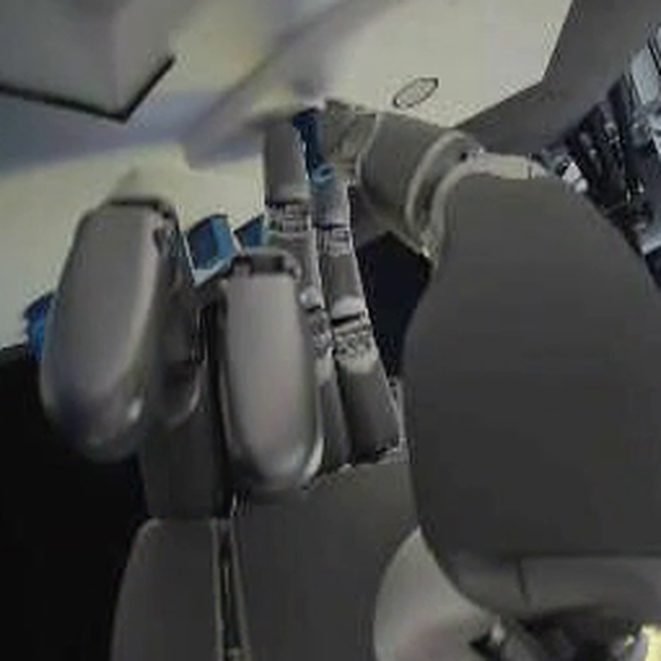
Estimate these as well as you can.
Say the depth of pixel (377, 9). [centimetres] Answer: 7.8 cm
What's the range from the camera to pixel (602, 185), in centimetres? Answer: 44.3 cm
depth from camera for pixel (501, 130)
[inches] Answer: 10.9 in
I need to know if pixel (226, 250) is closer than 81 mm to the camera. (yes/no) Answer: no
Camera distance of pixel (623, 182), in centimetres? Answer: 41.4 cm
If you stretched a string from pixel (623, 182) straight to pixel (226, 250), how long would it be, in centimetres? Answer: 60.4 cm
